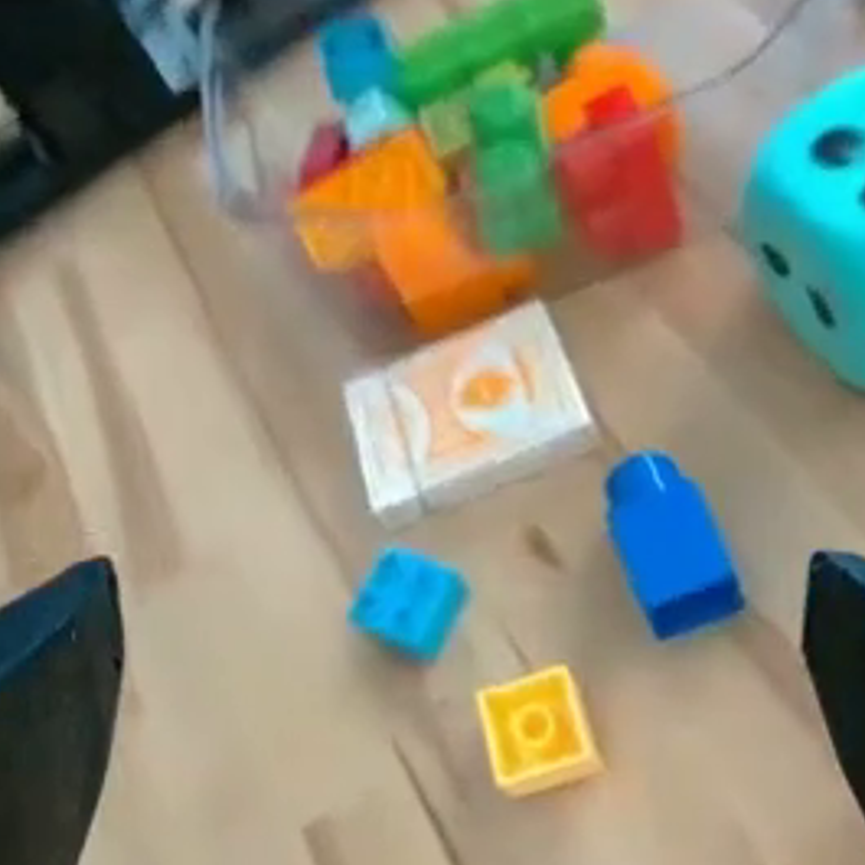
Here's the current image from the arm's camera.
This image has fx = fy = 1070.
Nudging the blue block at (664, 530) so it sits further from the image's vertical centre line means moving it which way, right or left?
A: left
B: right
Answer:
B
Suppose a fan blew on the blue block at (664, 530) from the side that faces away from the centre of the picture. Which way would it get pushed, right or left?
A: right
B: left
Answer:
B
